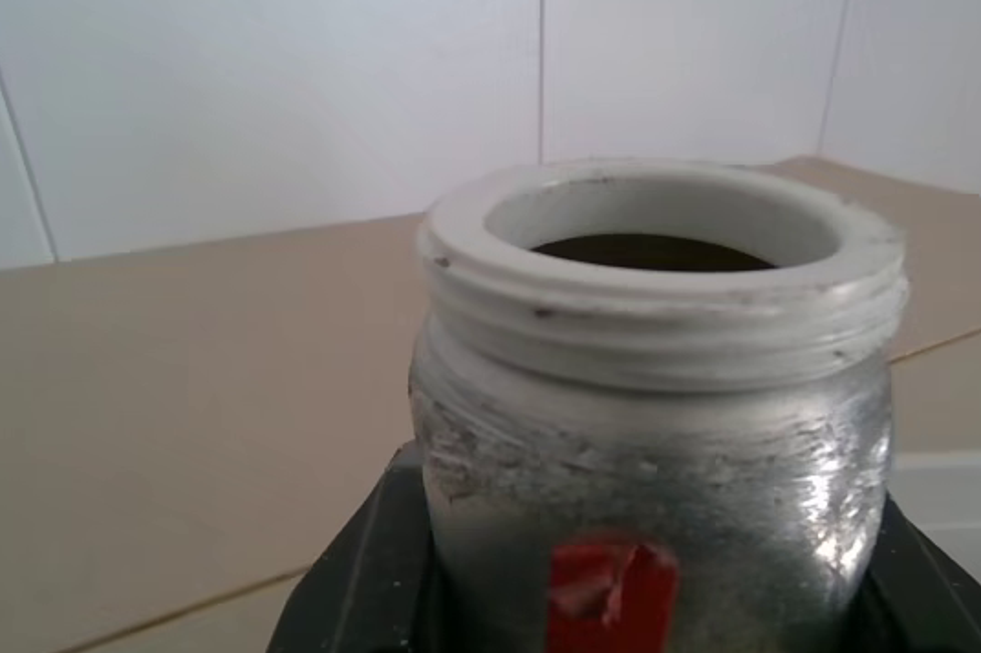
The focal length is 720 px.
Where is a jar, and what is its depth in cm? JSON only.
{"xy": [692, 403], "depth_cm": 5.3}
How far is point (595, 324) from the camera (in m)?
0.051
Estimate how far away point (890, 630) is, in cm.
6.1
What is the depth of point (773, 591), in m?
0.058
